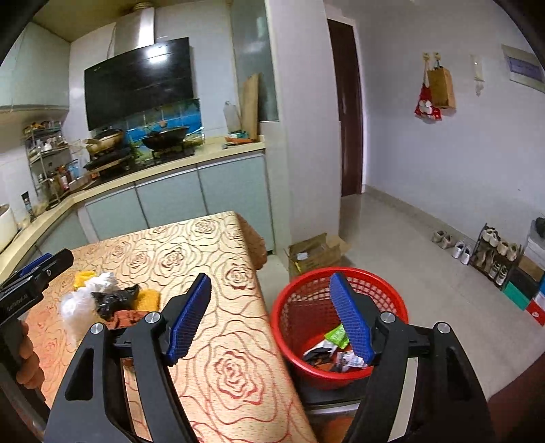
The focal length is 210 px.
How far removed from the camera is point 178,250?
44.9 cm

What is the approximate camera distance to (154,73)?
1.010 m

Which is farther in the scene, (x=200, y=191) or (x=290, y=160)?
(x=200, y=191)

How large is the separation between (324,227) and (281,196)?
1.018 ft

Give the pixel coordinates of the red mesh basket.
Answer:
[296, 307]

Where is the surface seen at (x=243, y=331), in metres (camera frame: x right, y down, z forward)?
(-0.038, 0.147, 0.260)

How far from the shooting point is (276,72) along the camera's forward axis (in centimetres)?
73.2

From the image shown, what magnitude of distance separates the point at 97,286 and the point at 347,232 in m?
1.676

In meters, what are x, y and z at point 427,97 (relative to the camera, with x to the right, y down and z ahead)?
(1.265, -1.022, 1.099)

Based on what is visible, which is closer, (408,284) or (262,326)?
(262,326)

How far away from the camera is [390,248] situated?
4.560 ft

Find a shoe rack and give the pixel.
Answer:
(494, 252)

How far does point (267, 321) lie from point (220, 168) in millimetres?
961

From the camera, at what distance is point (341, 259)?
1368 millimetres

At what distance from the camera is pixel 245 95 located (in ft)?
3.763

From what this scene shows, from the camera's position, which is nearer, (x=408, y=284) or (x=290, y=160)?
(x=290, y=160)

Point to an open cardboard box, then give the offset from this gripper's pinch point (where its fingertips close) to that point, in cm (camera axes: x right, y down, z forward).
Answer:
[313,252], offset (23.7, 12.2, 101.0)

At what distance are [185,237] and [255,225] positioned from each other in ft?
2.755

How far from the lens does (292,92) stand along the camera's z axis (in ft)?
2.579

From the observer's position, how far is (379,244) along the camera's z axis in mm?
1445
